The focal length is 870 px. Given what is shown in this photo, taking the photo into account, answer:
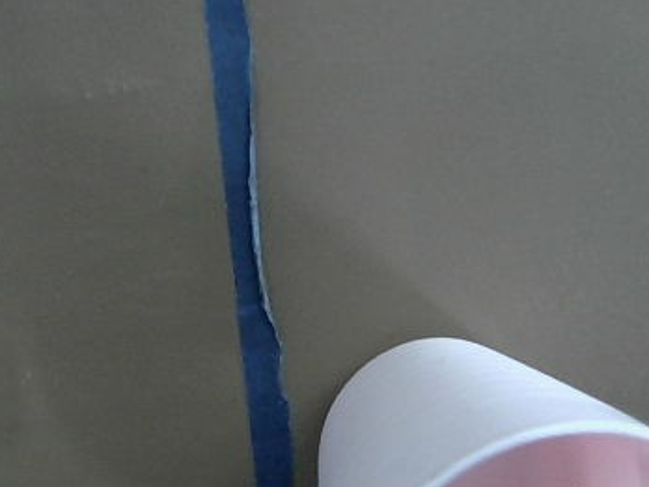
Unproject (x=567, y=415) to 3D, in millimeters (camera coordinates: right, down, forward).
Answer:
(43, 30, 154)

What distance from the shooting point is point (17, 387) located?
209 mm

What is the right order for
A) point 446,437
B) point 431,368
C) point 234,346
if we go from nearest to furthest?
point 446,437, point 431,368, point 234,346

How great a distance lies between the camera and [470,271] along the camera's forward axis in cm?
21.9

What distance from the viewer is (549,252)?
22.1 cm

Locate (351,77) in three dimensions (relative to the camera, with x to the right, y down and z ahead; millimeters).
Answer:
(7, -40, 206)

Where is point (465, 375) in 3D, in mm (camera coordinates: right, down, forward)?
(29, 27, 182)

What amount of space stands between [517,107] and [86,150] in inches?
4.11

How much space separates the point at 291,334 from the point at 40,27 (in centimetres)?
9.3

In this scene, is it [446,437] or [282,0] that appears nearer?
[446,437]

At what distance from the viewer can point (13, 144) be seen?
199mm

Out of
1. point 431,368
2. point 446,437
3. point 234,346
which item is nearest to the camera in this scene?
point 446,437

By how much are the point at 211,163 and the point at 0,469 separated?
0.088 meters

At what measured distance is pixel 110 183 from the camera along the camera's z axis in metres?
0.203

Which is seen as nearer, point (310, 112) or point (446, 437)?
point (446, 437)

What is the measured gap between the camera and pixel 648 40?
21.5 centimetres

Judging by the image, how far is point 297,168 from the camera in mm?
209

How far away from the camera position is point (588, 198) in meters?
0.220

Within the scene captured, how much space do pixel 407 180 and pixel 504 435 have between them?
84 mm

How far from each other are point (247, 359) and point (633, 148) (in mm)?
111

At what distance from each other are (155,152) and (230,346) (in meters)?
0.050

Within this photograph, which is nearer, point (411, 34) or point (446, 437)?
point (446, 437)

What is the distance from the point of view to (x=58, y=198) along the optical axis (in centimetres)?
20.2
